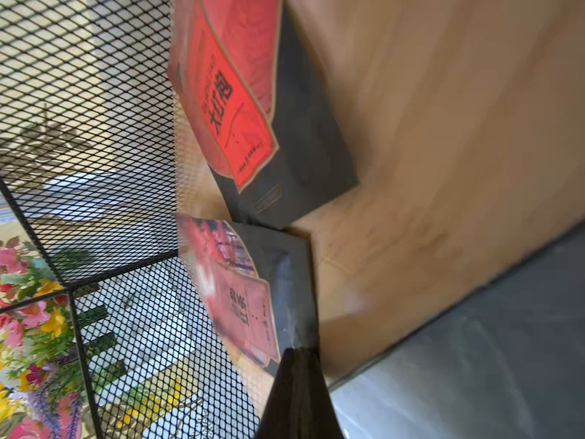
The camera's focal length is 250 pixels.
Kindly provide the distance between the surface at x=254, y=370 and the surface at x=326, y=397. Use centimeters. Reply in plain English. The real-world distance between the surface at x=254, y=370 and the surface at x=326, y=397 is approximately 8.8 cm.
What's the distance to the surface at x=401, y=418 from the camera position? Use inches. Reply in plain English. The surface at x=401, y=418 lies at roughly 3.6 in from the camera.
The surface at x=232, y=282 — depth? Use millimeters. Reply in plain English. From the viewpoint of this photo, the surface at x=232, y=282 is 128 mm away.
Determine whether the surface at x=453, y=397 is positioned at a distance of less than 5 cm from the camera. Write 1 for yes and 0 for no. 0
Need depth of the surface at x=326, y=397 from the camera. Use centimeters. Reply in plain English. The estimated depth of the surface at x=326, y=397 from the camera is 6.9 cm.
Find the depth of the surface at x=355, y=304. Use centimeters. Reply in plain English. In camera coordinates, the surface at x=355, y=304 has a depth of 7.5 cm.
